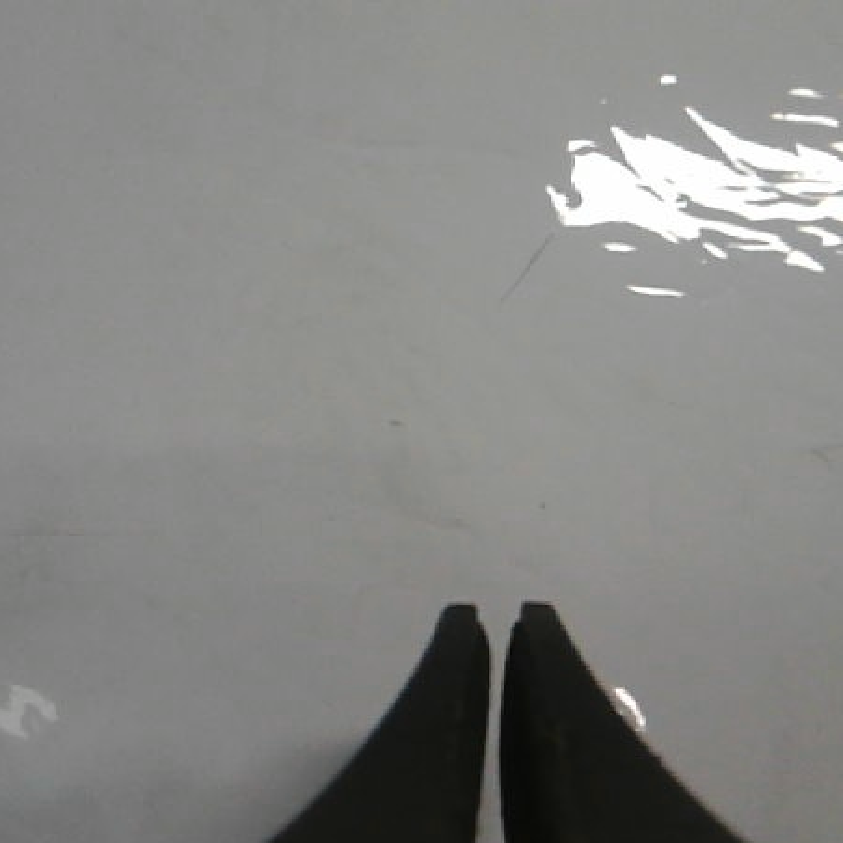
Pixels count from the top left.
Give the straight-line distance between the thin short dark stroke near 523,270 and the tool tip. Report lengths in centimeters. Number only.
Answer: 8.2
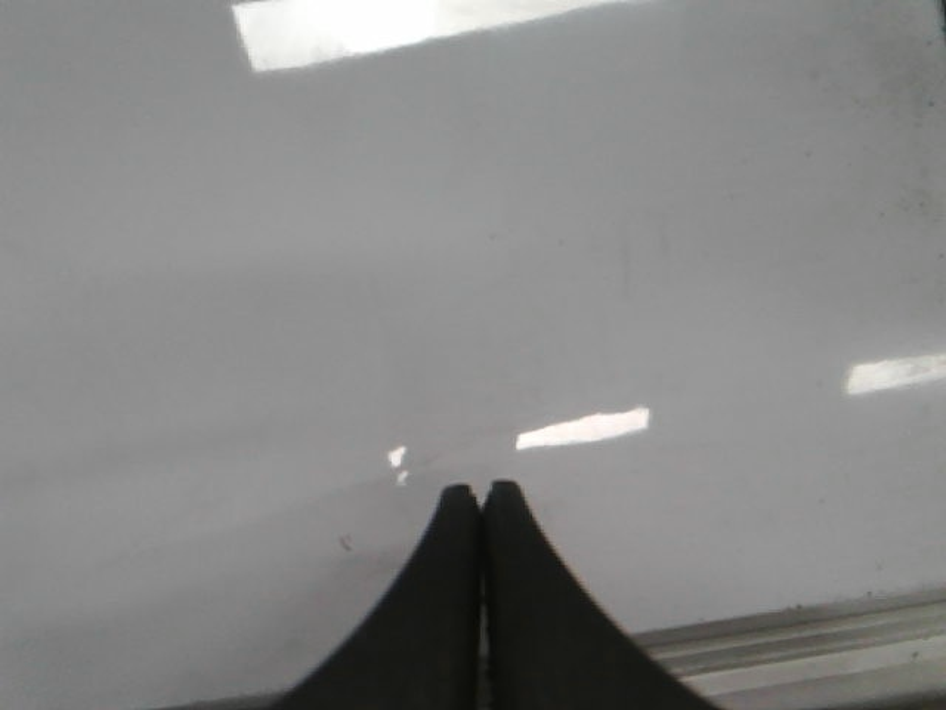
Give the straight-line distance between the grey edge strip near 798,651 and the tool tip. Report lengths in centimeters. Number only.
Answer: 7.3
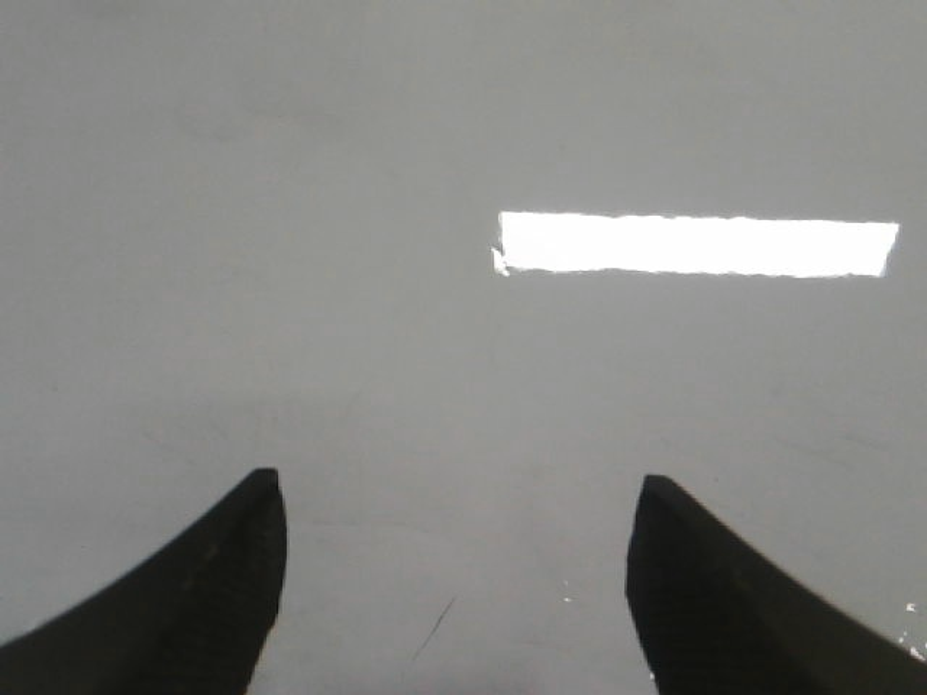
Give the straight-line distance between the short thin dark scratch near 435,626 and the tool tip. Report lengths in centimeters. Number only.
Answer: 8.1
